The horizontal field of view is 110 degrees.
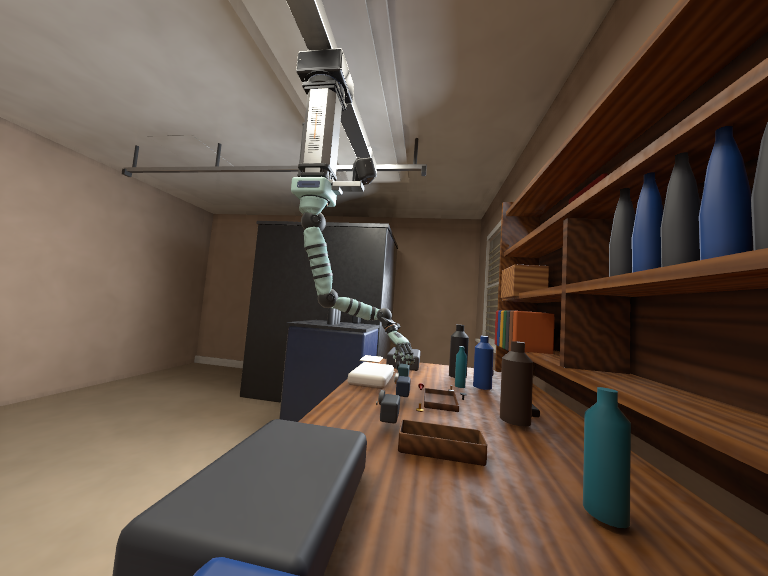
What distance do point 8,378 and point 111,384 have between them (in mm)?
860

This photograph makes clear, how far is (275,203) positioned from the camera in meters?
4.194

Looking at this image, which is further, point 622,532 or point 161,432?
point 161,432

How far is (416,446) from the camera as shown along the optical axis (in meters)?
0.684

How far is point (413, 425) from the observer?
0.771 metres

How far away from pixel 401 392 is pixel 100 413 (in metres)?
3.301

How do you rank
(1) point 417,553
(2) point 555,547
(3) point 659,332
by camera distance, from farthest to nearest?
(3) point 659,332 > (2) point 555,547 > (1) point 417,553

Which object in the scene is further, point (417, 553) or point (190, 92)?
point (190, 92)

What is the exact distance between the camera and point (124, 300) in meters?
3.594

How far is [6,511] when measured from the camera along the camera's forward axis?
4.662 ft

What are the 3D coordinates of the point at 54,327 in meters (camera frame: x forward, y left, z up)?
(2.931, 3.585, -0.430)

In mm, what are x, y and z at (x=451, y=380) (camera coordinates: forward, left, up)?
(1461, -366, -502)

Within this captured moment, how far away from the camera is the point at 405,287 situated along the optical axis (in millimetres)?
4317

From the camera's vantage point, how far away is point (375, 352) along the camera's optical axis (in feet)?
9.787

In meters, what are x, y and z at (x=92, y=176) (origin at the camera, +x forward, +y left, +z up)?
(3.176, 3.437, 1.315)

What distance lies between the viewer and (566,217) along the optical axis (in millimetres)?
1053

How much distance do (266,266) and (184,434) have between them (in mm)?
1861

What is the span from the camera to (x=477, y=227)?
4.221m

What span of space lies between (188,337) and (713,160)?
5.810 meters

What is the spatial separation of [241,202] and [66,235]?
1955mm

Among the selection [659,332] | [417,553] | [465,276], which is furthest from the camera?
[465,276]

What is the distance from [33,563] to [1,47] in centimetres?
295.4

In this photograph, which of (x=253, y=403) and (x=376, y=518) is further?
(x=253, y=403)
